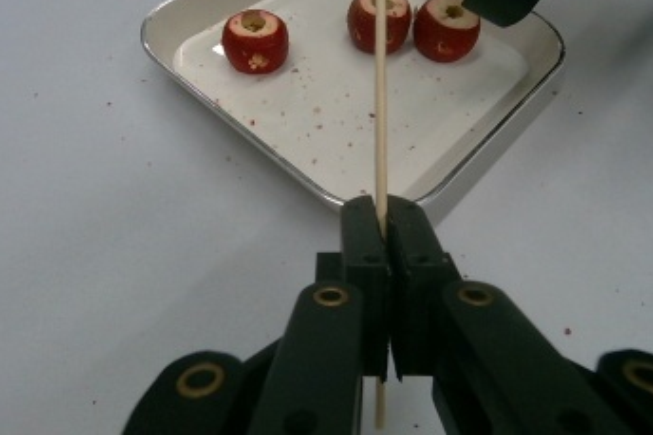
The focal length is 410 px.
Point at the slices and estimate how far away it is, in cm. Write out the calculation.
Location: (257, 42)
Edge pixels: (221, 41), (287, 41)
Size in the image = 287 - 221 = 66 px
True size ~ 2.9 cm
Depth = focal length * true size / size in the image = 410 * 2.9 / 66 = 18.0 cm
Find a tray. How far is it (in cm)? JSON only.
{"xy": [312, 122], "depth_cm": 17.3}
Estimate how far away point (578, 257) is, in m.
0.150
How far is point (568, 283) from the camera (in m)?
0.144
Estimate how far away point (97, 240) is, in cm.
14.3
